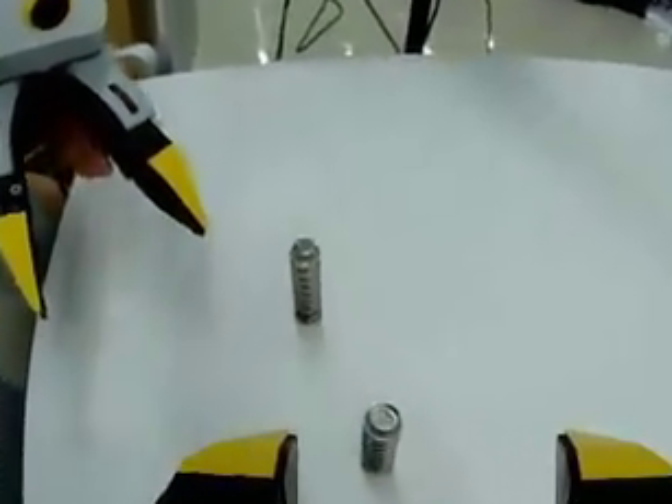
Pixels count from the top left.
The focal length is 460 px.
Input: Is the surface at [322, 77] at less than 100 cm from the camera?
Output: Yes.
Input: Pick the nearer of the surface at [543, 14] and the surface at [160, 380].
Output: The surface at [160, 380], by the look of it.
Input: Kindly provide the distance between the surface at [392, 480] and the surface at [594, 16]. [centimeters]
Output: Roughly 465.8 cm.
